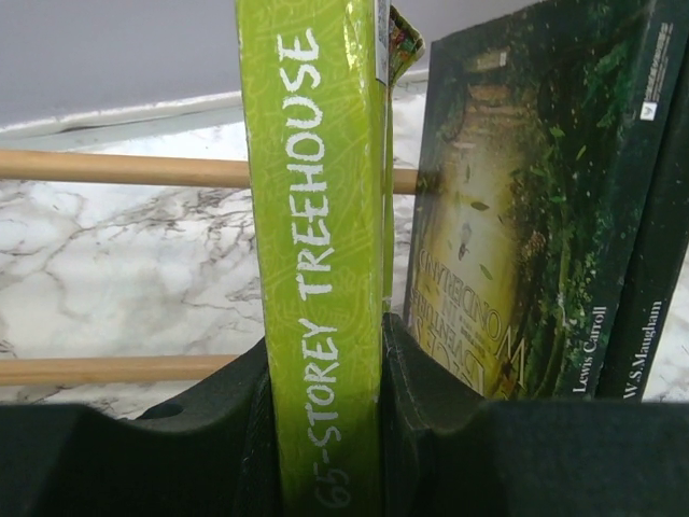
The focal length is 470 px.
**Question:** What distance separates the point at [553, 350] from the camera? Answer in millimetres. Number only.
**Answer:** 139

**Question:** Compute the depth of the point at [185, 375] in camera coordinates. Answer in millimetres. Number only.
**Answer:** 282

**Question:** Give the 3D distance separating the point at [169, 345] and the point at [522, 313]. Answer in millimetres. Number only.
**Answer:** 255

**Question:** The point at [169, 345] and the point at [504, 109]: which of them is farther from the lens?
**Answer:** point at [169, 345]

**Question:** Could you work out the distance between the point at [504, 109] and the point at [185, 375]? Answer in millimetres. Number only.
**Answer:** 228

